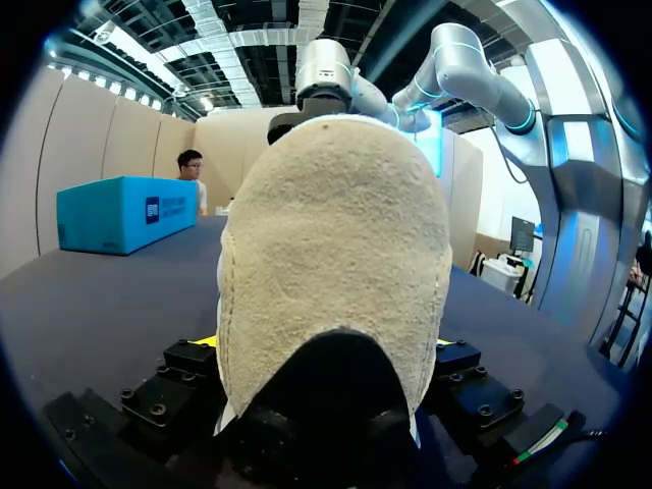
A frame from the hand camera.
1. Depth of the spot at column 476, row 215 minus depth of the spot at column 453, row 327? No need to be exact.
224 cm.
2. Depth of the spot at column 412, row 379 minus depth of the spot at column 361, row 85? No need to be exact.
-28 cm.
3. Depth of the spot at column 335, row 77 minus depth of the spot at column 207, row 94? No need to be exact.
-366 cm.
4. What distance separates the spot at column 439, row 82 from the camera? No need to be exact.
29 cm.
